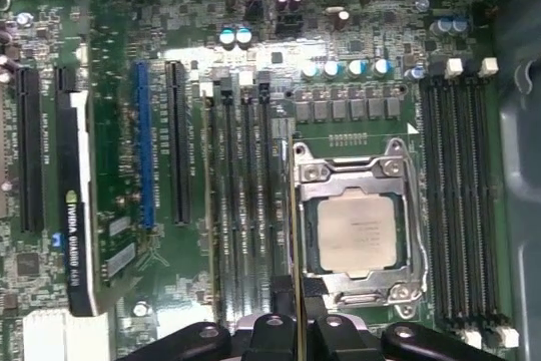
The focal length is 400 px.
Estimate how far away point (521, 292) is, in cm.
22.2
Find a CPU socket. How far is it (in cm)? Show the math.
Location: (358, 202)
Edge pixels: (357, 157), (366, 306)
Apparent span = sqrt((366 - 357)^2 + (306 - 157)^2) = 149 px
Actual span ≈ 8.3 cm
Depth = focal length * actual span / apparent span = 400 * 8.3 / 149 = 22.3 cm
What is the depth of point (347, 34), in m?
0.231
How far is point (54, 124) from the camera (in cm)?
22.2
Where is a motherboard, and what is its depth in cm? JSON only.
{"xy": [226, 153], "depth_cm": 22.3}
